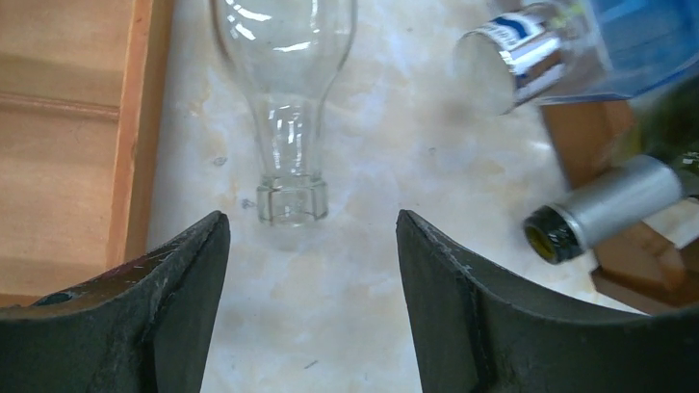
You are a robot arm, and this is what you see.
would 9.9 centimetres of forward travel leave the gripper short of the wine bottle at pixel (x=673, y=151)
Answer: No.
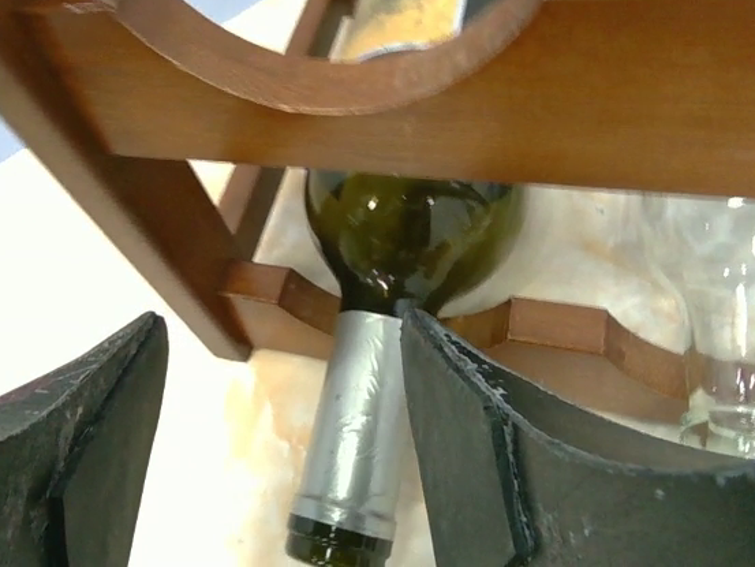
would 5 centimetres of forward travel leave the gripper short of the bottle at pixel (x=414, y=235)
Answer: No.
